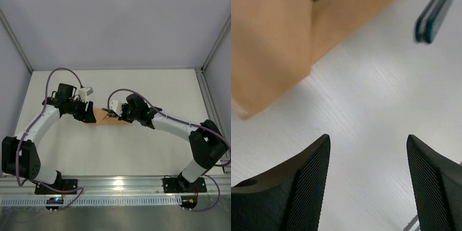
The remaining forward travel before the fingers are even with the narrow case at (263, 42) is 10 centimetres.
Along the tool axis, the teal handle at (432, 17) sits beyond the tool tip by 4 centimetres.
The teal handle at (432, 17) is positioned to the gripper's right.
The off-center distance of the narrow case at (263, 42) from the gripper centerline is 10 centimetres to the left.
